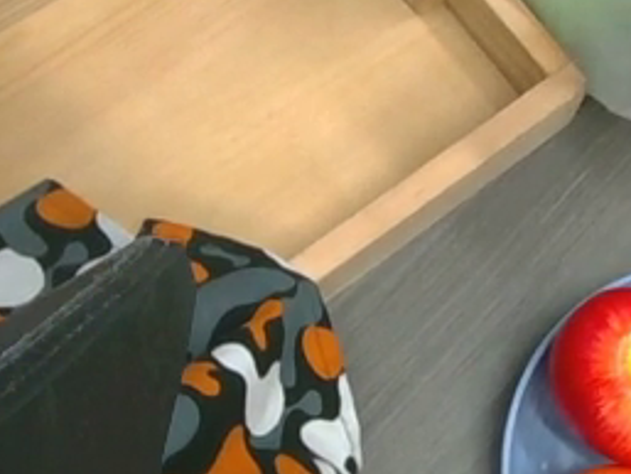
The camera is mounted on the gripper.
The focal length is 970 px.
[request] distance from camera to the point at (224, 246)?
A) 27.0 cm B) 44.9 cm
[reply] B
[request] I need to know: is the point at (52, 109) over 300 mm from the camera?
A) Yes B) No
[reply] A
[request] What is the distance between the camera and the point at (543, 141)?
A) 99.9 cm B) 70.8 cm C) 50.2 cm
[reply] C
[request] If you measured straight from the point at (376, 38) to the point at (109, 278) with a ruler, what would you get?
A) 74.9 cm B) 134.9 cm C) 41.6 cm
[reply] C
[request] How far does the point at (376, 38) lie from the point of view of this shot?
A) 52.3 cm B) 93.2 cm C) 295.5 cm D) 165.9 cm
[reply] A
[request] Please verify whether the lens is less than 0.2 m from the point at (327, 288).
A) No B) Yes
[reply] A
